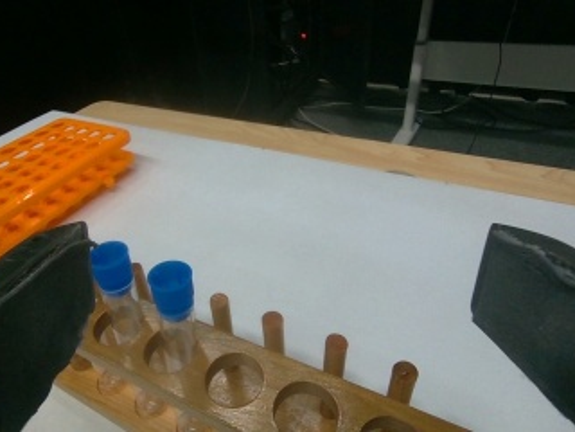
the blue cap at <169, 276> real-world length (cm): 2.2
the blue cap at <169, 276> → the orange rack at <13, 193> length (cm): 28.4
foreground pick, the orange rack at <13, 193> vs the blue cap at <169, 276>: blue cap
